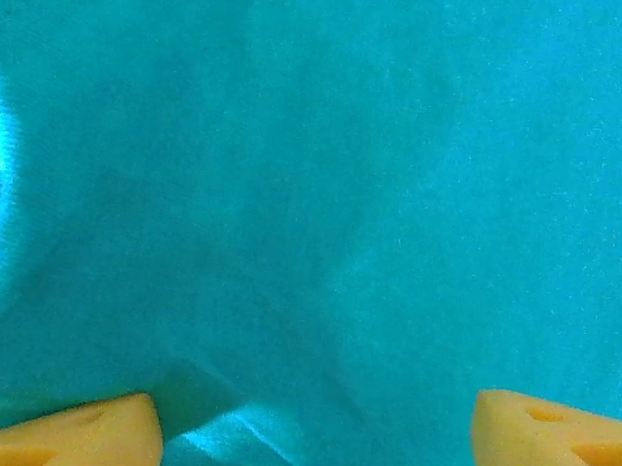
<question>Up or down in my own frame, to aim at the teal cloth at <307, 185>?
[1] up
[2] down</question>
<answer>[1] up</answer>
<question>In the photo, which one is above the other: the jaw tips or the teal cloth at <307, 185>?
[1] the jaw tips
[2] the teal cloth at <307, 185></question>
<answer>[2] the teal cloth at <307, 185></answer>
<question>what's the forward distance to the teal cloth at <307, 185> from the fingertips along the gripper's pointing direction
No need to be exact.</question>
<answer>3 cm</answer>
